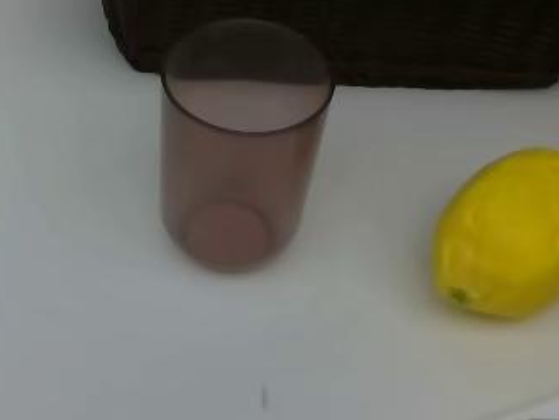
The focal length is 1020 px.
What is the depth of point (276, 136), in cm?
37.8
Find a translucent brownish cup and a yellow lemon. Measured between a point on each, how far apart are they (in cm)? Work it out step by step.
Translucent brownish cup: at (248, 85), depth ~ 39.8 cm
Yellow lemon: at (519, 234), depth ~ 40.7 cm
Difference in the image plane ~ 12.2 cm
Depth difference = 40.7 - 39.8 = 0.9 cm
Total distance = sqrt(difference in the image plane**2 + depth difference**2) = sqrt(12.2**2 + 0.9**2) = 12.2 cm
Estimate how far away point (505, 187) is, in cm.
42.0
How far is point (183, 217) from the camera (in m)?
0.43
